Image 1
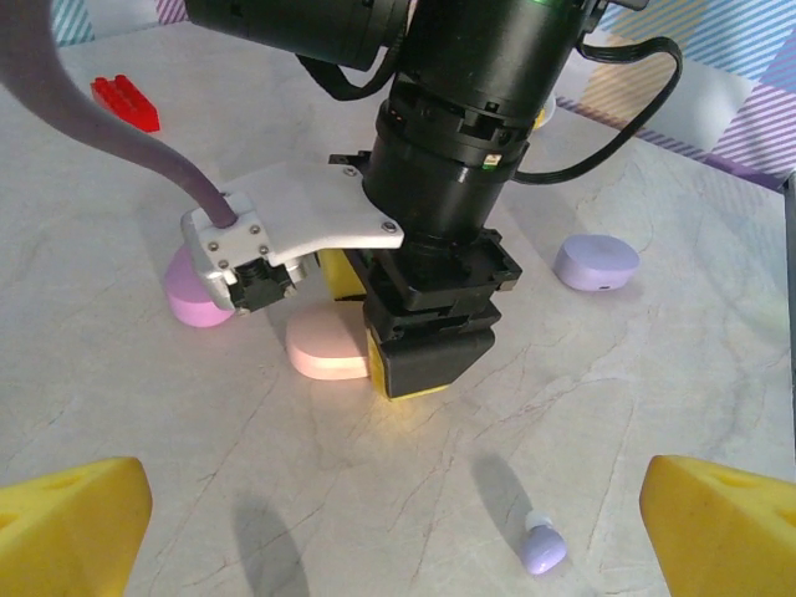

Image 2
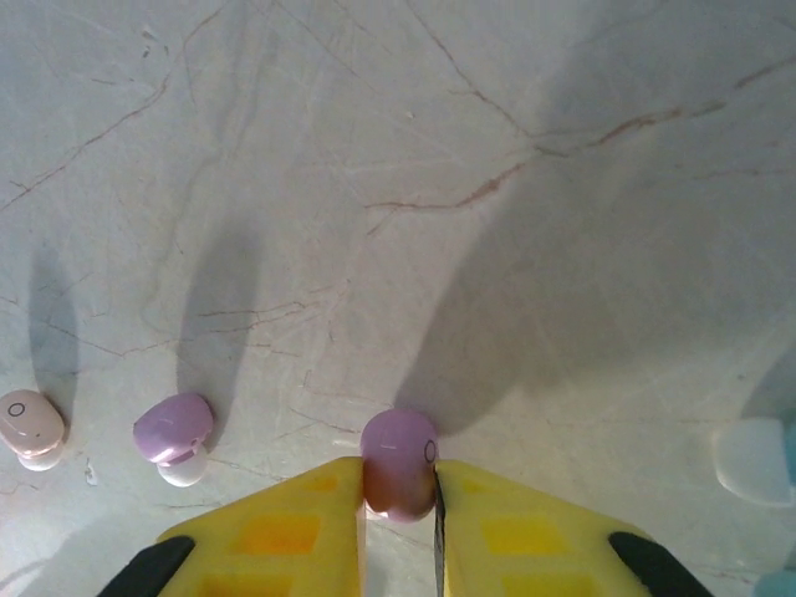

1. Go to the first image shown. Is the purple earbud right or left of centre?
right
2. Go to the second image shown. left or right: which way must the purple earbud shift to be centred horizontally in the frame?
right
